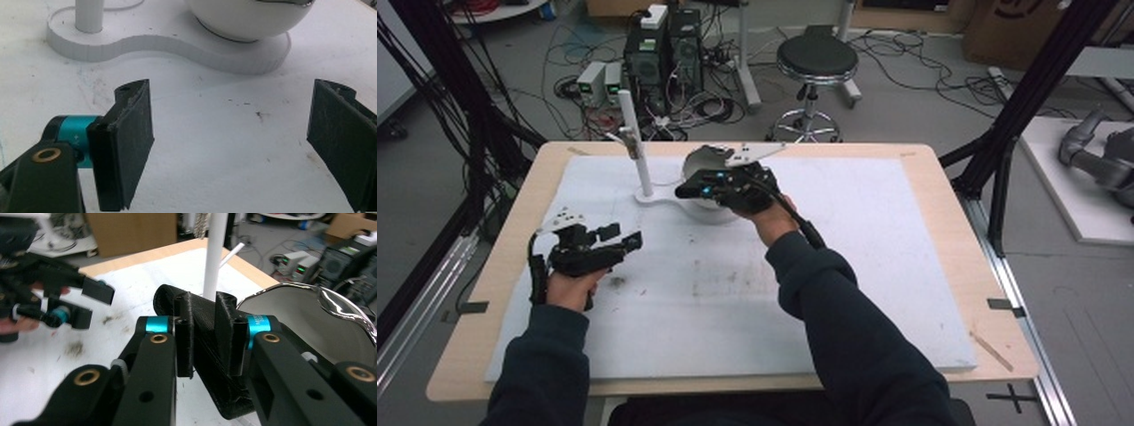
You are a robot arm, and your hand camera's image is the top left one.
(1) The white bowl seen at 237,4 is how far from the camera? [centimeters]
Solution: 22.0 cm
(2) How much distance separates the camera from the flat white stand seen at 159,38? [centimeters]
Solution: 24.4 cm
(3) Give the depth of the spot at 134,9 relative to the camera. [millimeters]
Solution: 264 mm
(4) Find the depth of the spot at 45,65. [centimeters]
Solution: 20.1 cm
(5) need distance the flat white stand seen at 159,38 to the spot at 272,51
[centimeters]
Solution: 11.9 cm
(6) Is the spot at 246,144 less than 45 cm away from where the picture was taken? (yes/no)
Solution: yes
